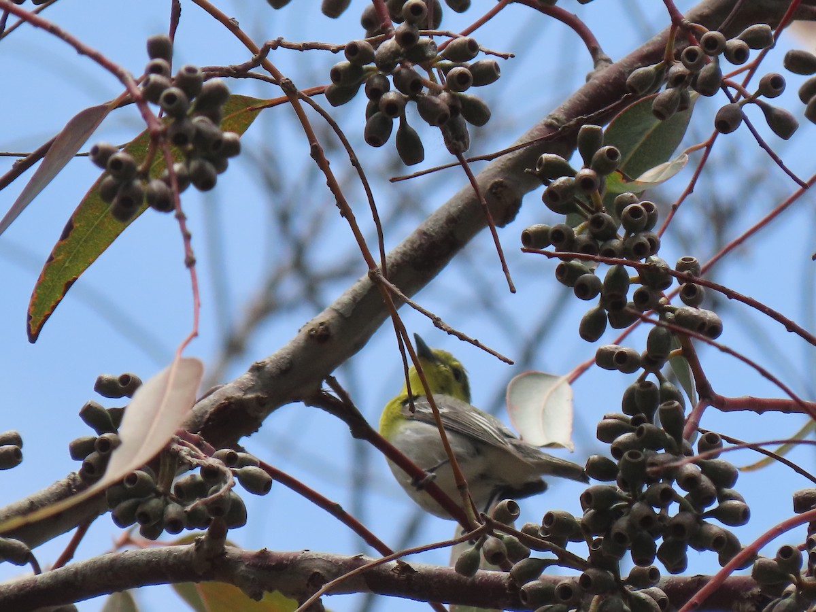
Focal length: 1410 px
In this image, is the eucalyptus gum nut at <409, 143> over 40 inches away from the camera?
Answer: no
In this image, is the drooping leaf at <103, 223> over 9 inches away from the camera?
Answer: yes
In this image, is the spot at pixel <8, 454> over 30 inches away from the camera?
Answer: no
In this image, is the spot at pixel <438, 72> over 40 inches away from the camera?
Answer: no
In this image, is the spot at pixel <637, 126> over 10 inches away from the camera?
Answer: yes
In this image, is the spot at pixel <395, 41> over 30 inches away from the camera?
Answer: no
